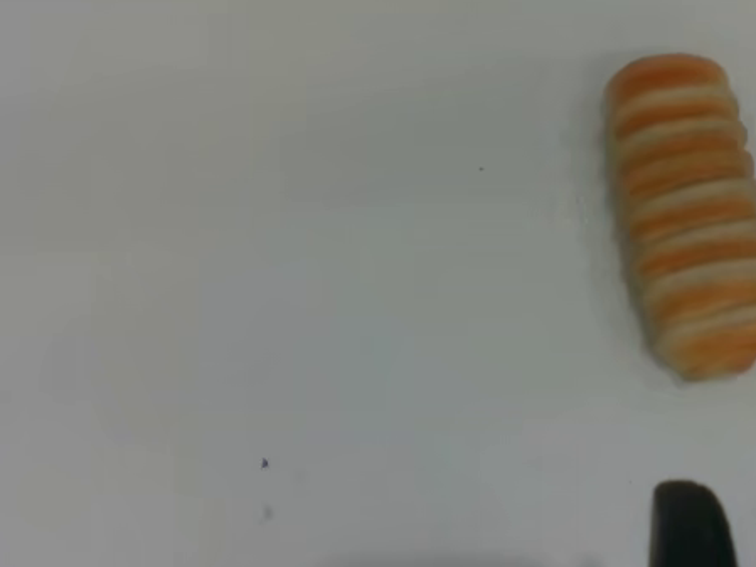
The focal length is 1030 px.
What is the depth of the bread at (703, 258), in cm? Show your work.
Physical size: about 14.6 cm
Endpoints: (656, 55), (730, 373)
Size in the image = sqrt((730 - 656)^2 + (373 - 55)^2) = 326 px
Depth = focal length * physical size / size in the image = 1030 * 14.6 / 326 = 46.1 cm
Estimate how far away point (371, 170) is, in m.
0.479
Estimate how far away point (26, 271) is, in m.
0.460
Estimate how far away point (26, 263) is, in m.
0.461
